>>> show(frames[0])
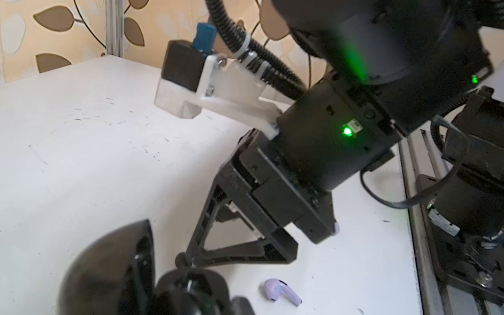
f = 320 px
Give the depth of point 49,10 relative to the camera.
608 millimetres.
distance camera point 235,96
217 millimetres.
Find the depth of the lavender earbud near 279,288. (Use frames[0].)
287 millimetres.
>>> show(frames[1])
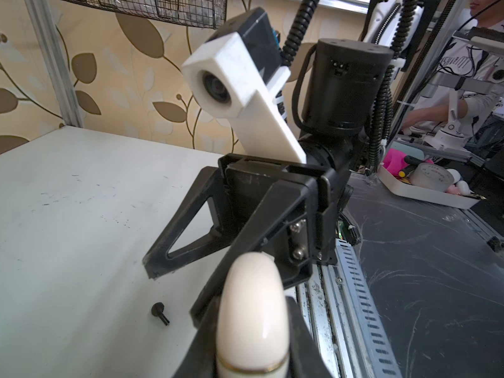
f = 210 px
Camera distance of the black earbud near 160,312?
288 millimetres.
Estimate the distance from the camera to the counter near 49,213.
399 millimetres.
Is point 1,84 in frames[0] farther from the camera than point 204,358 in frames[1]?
Yes.
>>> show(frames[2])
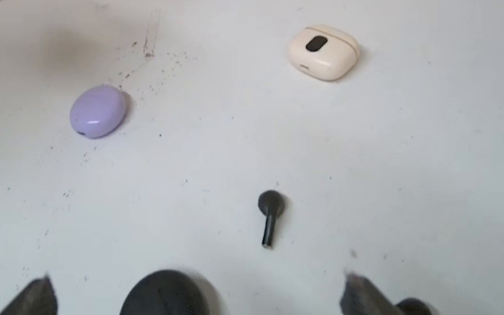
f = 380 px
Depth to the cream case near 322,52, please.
302 millimetres.
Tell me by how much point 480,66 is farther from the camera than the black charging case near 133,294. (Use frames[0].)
105 millimetres.
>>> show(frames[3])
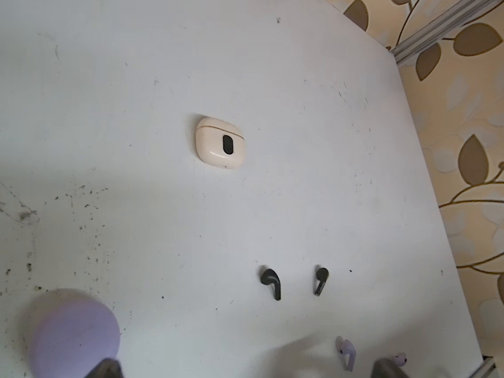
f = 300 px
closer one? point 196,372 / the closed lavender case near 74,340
The closed lavender case near 74,340.
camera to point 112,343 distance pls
182 millimetres.
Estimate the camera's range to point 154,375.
208 millimetres.
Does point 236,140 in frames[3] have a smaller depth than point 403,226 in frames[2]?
No.
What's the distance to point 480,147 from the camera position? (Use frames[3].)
699 millimetres.
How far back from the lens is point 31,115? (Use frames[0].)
449 millimetres.
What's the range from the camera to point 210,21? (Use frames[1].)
435 millimetres.
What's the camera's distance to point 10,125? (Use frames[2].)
343 millimetres.
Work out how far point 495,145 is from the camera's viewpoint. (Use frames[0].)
339 millimetres.
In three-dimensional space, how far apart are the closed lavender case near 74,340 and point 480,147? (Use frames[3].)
844 millimetres.
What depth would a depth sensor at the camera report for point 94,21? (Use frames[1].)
584 millimetres.
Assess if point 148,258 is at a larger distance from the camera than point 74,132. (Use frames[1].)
No.
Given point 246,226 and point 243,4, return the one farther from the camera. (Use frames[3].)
Point 243,4.
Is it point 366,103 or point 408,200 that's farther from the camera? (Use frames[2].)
Point 366,103.
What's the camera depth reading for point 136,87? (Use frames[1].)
665 millimetres.
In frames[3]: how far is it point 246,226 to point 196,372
133 millimetres.
